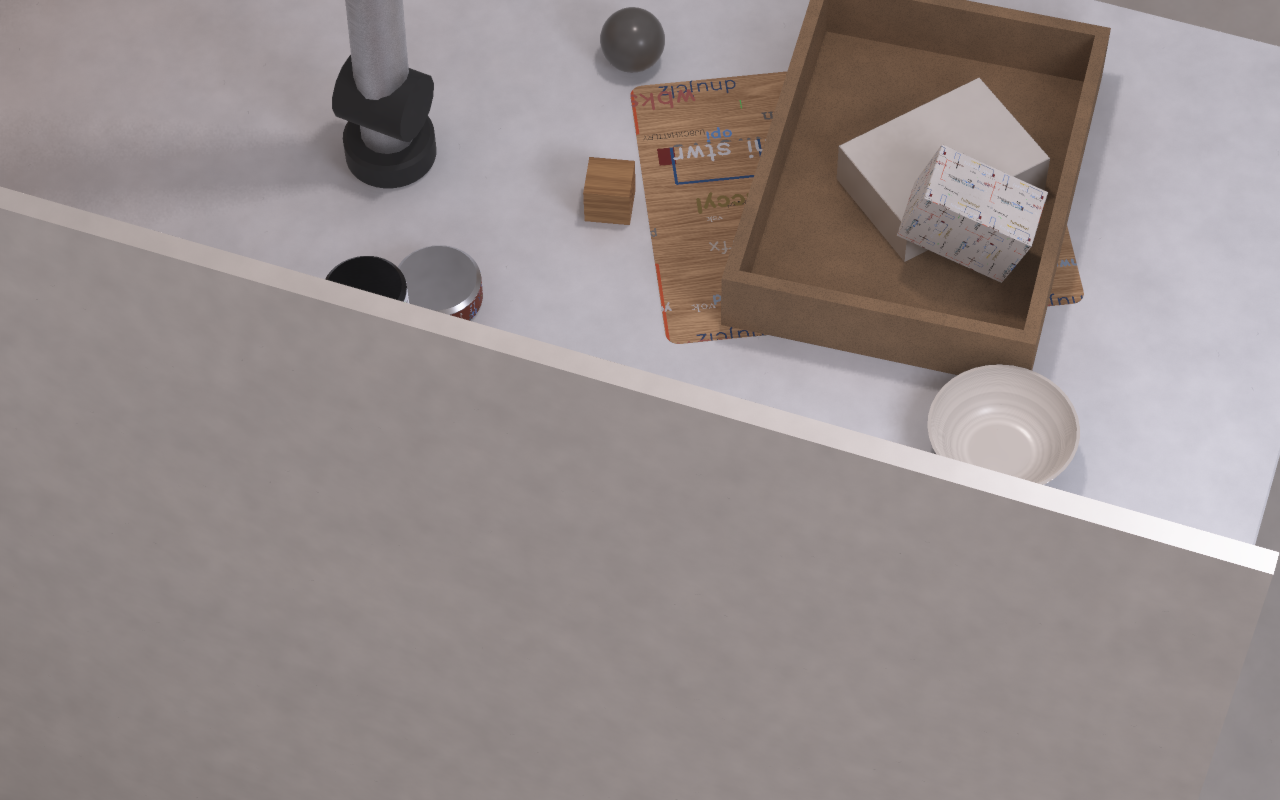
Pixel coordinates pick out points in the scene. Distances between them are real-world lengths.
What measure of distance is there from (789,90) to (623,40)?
0.18 meters

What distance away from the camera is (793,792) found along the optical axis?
268.8 centimetres

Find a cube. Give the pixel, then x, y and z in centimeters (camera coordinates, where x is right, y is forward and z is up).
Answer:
[609, 191], at (-3.0, 279.5, 20.4)

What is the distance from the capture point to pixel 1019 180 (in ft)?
8.92

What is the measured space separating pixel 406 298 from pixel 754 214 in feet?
1.34

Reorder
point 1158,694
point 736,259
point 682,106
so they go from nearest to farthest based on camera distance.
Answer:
point 1158,694 → point 736,259 → point 682,106

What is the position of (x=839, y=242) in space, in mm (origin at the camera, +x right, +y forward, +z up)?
(196, 2808, 155)

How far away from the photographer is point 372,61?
2728 millimetres

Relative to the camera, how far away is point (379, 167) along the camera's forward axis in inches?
111.45

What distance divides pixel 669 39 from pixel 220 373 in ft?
2.46

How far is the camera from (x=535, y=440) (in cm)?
233.1

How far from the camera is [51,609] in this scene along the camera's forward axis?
2940 mm

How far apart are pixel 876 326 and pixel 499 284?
375mm

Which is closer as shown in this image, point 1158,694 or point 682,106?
point 1158,694

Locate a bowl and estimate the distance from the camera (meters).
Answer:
(1005, 422), 2.687 meters

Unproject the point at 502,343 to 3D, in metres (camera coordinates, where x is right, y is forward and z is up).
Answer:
(-0.108, 2.245, 0.044)

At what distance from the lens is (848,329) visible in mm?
2709

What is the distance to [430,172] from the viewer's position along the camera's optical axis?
9.414ft

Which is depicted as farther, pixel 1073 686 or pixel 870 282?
pixel 870 282
